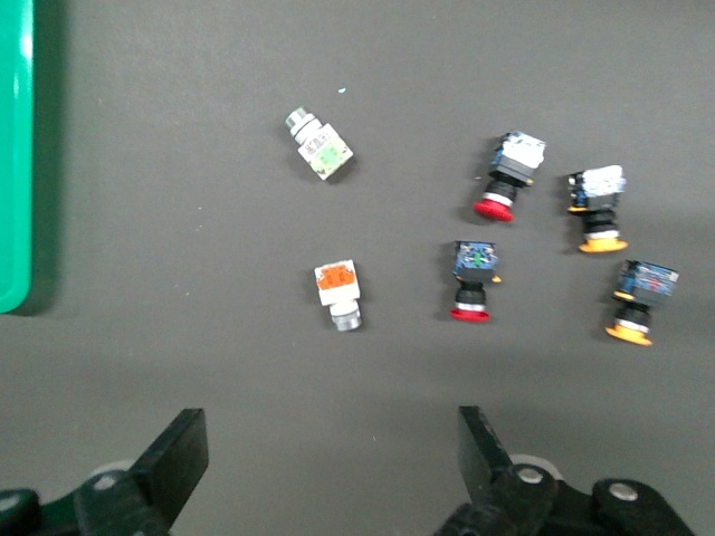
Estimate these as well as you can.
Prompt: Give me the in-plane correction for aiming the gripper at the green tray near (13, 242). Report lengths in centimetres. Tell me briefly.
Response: Just 33 cm to the left and 7 cm up.

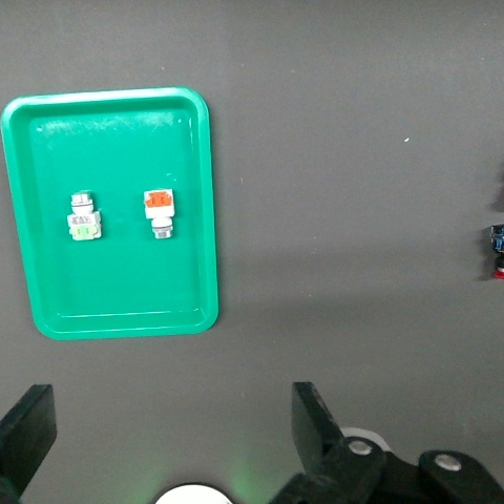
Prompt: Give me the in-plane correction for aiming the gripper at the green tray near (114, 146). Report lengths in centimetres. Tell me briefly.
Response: Just 10 cm to the left and 18 cm up.

